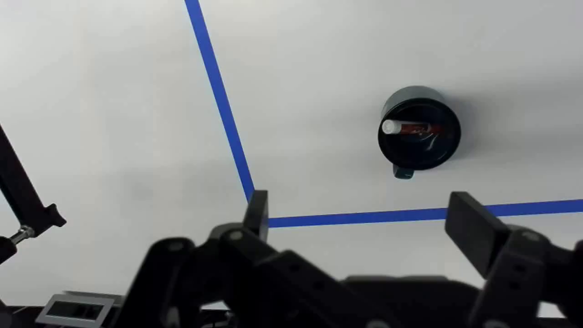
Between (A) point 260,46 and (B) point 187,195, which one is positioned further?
(B) point 187,195

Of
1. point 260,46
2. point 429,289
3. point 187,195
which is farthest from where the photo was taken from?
point 187,195

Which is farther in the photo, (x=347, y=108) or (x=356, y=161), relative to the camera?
(x=356, y=161)

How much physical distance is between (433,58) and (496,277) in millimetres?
454

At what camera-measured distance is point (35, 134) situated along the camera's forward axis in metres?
0.714

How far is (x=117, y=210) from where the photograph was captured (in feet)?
2.502

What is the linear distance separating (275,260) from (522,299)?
61 mm

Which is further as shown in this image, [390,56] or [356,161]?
[356,161]

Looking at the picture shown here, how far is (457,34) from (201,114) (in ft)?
1.396

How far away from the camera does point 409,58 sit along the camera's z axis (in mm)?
483

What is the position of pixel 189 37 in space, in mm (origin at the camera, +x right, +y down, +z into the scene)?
(-168, -207, 542)

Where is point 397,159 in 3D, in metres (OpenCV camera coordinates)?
(0.144, -0.009, 0.463)

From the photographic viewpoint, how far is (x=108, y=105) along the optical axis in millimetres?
638

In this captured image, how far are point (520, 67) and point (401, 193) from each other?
25.4cm

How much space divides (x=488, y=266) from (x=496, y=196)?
49.1 cm

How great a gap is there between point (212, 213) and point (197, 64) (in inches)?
12.09

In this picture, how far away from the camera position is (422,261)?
0.640 m

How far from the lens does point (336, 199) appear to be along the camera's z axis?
0.619 meters

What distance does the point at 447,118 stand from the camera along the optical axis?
42.1 cm

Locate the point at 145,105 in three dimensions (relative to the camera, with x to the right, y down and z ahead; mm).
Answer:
(-274, -112, 619)

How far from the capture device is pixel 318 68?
0.519 m

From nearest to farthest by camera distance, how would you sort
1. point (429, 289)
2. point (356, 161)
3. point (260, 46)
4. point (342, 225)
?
point (429, 289)
point (260, 46)
point (356, 161)
point (342, 225)

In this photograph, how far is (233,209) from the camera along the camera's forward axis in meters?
0.685
